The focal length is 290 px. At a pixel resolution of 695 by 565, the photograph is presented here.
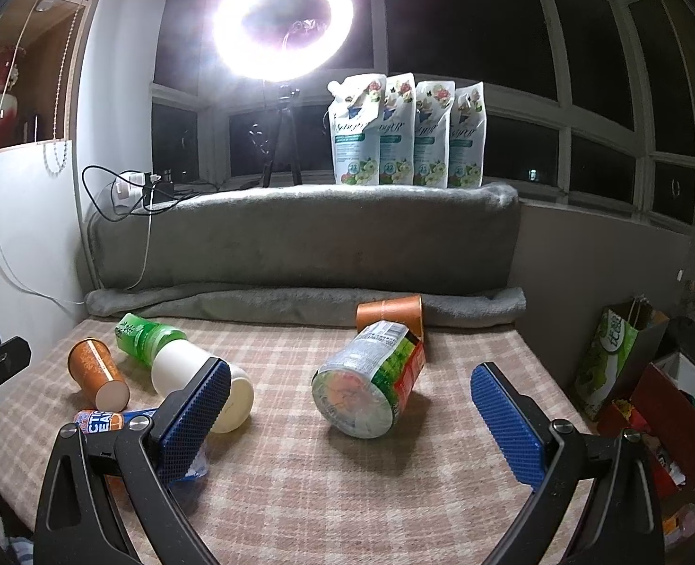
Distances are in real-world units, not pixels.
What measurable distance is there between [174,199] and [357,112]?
36.5 centimetres

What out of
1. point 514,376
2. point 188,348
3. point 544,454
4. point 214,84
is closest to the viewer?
point 544,454

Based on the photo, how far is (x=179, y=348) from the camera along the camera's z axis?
0.839 feet

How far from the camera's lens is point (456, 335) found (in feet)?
1.287

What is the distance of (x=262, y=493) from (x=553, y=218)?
1.773 feet

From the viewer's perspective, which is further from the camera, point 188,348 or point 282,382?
point 282,382

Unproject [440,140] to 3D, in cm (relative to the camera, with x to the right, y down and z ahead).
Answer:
(16.8, -25.6, 46.4)

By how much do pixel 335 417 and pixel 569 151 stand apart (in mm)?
1450

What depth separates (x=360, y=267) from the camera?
17.32 inches

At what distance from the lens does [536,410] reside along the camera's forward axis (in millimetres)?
71

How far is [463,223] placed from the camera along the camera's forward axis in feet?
1.326

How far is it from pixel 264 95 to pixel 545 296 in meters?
1.183

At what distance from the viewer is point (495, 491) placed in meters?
0.169

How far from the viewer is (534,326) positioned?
0.467 metres

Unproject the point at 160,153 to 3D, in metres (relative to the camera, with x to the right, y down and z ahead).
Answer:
(-0.629, -0.431, 0.758)

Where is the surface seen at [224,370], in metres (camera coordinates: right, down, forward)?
(-0.047, 0.034, 0.101)

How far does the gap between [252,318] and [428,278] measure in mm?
279

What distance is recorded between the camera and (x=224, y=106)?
980 millimetres

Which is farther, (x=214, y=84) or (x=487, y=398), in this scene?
(x=214, y=84)

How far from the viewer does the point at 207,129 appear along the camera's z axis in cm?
99.4

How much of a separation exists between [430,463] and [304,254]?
33.3cm

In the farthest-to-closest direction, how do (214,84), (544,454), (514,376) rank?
(214,84) > (514,376) > (544,454)

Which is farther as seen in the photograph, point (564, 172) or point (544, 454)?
point (564, 172)
